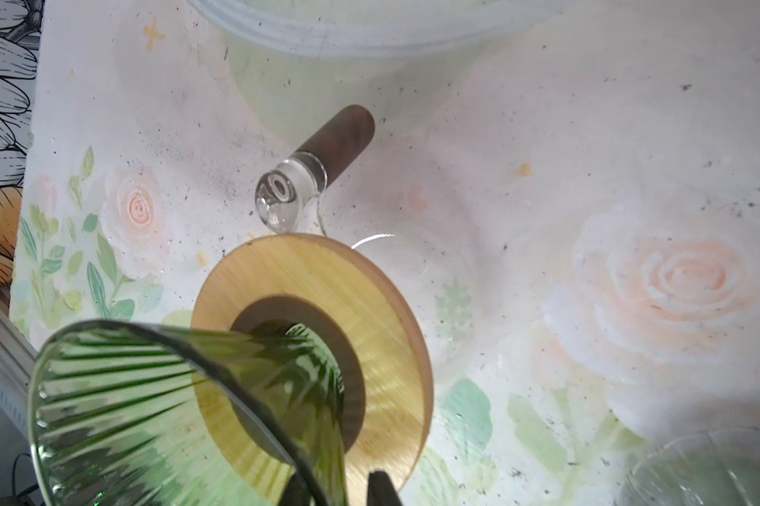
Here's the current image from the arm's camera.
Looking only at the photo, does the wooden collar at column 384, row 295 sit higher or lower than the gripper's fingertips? higher
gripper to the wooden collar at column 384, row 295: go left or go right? right
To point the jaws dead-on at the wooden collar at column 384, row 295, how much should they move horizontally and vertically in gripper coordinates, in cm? right: 1.6 / up: 2.8
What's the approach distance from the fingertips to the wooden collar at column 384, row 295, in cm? 4.2
